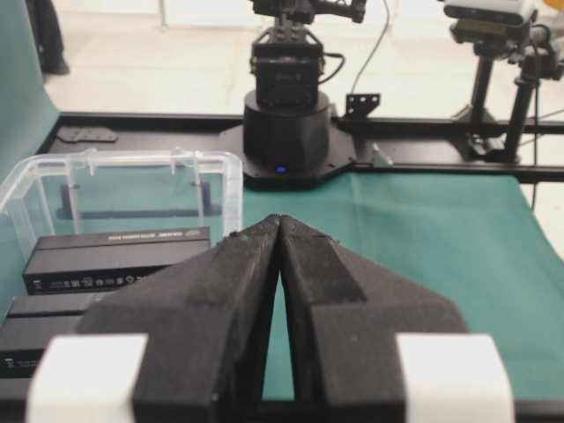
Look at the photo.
**Please report the distance between the lens and point column 400, row 36.**
4.17 m.

**Determine the distance from point column 226, row 55 to point column 147, row 214.**
3.30 m.

**what is distance of point column 193, row 37 to the camera**
4.00 m.

**Please report the distance between the lens and point column 205, row 33.**
4.07 m.

